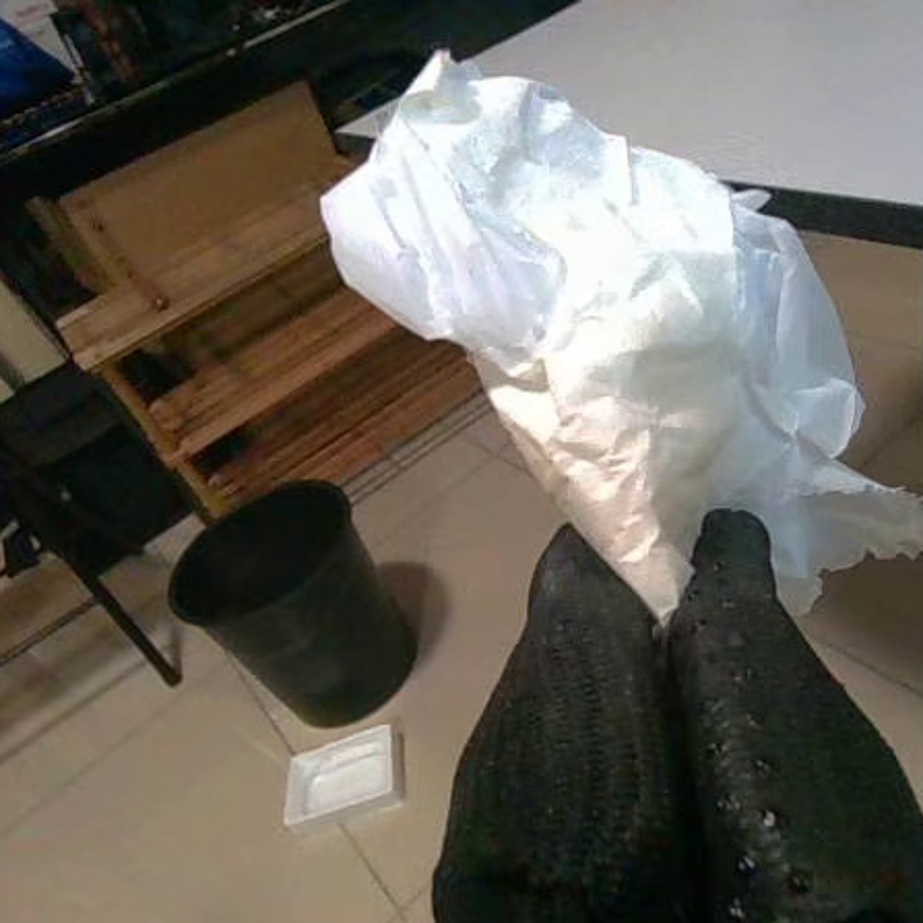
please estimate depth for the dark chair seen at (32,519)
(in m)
I'd say 1.146 m.
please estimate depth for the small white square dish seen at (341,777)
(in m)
I'd say 1.017 m.
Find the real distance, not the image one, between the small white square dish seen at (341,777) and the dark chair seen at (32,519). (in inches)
It's about 22.4 in.
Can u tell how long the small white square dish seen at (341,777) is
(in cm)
15.0 cm end to end.
